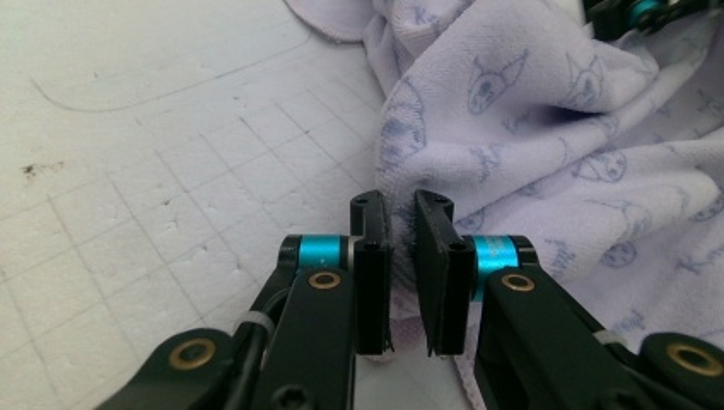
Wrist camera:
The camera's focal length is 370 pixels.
[INFO] extra camera distance the surface at (243, 139) compared to the surface at (530, 349): 0.111m
[INFO] depth order the surface at (357, 79) vs the surface at (468, 118) - farther: the surface at (357, 79)
[INFO] the surface at (171, 122) range from camera: 0.165m
[INFO] the surface at (531, 272) observed depth: 0.074m
[INFO] the surface at (362, 210) distance from lens: 0.095m
[INFO] line length the surface at (530, 349) to the surface at (468, 118): 0.097m
